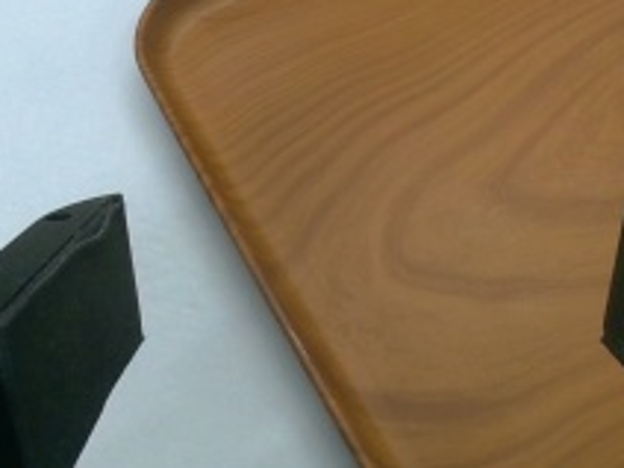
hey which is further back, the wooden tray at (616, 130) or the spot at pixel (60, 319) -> the wooden tray at (616, 130)
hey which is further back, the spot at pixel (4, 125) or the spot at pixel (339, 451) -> the spot at pixel (4, 125)
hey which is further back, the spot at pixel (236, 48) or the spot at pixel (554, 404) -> the spot at pixel (236, 48)
